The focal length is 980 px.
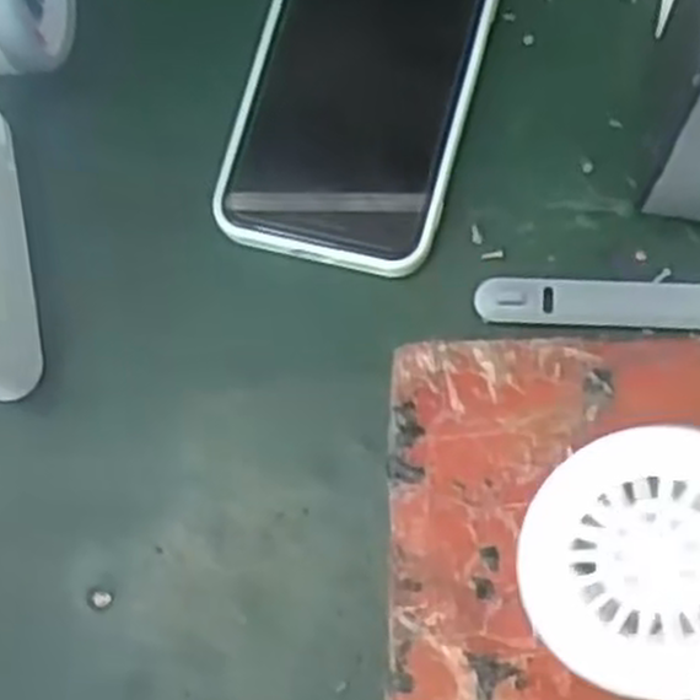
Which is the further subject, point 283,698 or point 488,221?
point 488,221

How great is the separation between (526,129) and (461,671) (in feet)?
0.603

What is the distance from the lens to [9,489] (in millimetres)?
314

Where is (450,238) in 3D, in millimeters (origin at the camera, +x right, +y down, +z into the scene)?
(33, -36, 329)

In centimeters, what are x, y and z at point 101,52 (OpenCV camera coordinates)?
(-8.7, -10.2, 35.2)

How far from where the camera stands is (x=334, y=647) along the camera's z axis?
29.2 cm

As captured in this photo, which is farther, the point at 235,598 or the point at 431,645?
the point at 235,598

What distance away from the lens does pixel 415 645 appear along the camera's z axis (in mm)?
254

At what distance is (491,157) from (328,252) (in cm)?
6.4

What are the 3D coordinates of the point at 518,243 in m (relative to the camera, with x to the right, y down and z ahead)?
(0.055, -0.034, 0.328)

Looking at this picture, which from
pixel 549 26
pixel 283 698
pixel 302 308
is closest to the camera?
pixel 283 698

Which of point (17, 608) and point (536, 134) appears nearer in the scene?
point (17, 608)

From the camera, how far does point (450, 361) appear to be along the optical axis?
0.275m

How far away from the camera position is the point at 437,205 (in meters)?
0.327

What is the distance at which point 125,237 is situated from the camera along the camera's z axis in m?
0.330

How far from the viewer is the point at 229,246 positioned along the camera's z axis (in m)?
0.325

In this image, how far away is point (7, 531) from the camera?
30.7 centimetres

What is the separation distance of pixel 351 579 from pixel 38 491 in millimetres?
105

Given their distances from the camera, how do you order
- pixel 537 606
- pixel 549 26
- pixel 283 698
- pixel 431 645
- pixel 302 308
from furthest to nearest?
1. pixel 549 26
2. pixel 302 308
3. pixel 283 698
4. pixel 431 645
5. pixel 537 606

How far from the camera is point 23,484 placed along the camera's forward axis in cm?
31.3

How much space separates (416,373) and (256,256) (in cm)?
7.9

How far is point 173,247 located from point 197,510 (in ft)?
0.285
